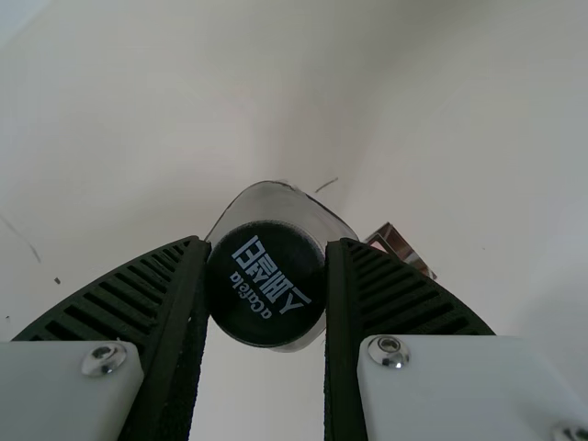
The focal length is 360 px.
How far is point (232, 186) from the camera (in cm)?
31.0
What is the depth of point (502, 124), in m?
0.29
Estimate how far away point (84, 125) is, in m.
0.33
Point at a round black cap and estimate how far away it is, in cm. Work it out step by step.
Pixel: (266, 293)
Edge pixels: (261, 222), (268, 346)
Size in the image = √((268 − 261)² + (346 − 222)²) = 124 px
True size ≈ 4.2 cm
Distance = focal length × true size ÷ size in the image = 360 × 4.2 ÷ 124 = 12.2 cm
